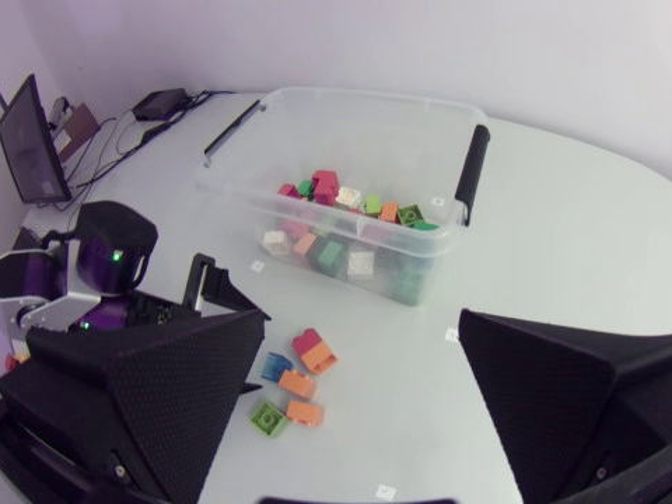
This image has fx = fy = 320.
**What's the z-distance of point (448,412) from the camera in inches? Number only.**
11.6

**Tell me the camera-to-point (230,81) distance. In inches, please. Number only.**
32.1

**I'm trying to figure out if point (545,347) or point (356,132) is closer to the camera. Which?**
point (545,347)

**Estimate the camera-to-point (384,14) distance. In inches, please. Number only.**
19.0

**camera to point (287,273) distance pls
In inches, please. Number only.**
17.2

